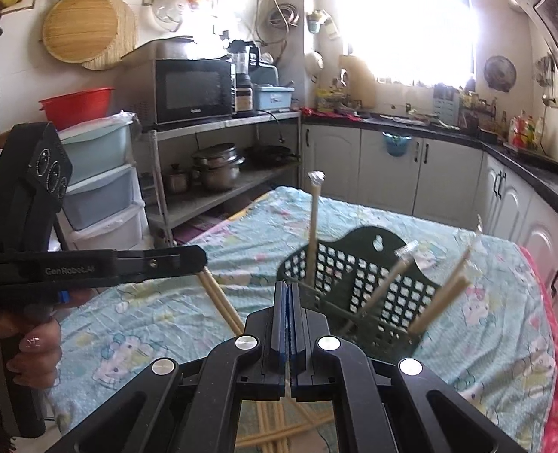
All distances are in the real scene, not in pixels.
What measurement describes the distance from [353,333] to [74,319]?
44.1 cm

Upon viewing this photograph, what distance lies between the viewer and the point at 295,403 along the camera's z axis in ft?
0.801

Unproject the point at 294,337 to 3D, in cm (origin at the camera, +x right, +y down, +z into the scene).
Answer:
(0.5, 3.8, 8.4)

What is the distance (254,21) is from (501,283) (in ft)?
6.898

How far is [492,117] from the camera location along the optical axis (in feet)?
4.425

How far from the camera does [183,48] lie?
813 mm

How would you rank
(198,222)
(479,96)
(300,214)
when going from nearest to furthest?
(300,214) < (198,222) < (479,96)

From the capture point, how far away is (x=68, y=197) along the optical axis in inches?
25.02

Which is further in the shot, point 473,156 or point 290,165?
point 290,165

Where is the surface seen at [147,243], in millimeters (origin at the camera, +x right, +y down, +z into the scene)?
(-533, 70, 976)

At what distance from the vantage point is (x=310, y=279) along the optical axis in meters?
0.341

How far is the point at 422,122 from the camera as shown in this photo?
60.42 inches

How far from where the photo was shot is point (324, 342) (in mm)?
78

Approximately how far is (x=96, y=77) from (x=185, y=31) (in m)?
0.603

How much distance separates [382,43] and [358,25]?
0.274m

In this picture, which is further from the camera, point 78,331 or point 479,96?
point 479,96

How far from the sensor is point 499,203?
0.901m

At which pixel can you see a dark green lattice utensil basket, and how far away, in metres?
[356, 269], 0.308 metres
